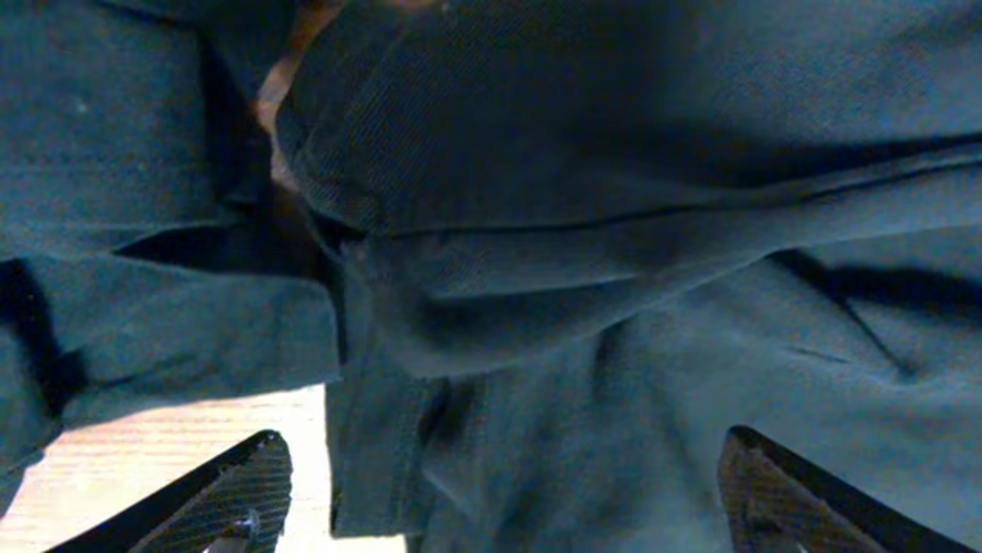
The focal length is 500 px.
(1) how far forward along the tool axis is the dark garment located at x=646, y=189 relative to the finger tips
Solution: In the gripper's forward direction, the gap from the tips to the dark garment located at x=646, y=189 measures 0.041 m.
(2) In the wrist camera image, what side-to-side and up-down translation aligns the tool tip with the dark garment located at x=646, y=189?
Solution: Aligning the claw with the dark garment located at x=646, y=189 in the gripper's frame takes 0.036 m to the right and 0.040 m up.
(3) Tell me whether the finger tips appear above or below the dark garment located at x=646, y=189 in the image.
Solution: The finger tips appear below the dark garment located at x=646, y=189 in the image.
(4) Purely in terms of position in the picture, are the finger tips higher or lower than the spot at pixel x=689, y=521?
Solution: The finger tips are higher in the picture.
